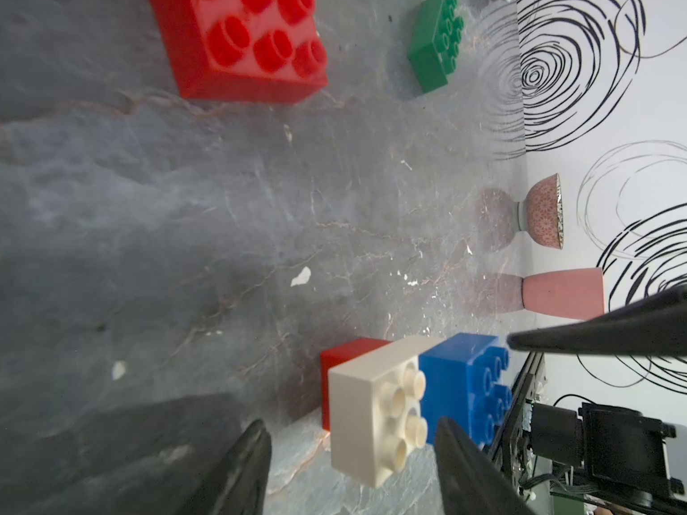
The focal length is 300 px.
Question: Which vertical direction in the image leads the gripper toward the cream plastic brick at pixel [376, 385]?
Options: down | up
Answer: up

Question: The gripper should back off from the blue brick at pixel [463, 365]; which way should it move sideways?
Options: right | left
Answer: left

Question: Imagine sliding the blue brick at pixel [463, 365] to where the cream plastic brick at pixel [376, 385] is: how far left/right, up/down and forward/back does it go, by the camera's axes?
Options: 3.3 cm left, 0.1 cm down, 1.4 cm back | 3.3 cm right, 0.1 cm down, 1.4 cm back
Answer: 3.3 cm left, 0.1 cm down, 1.4 cm back

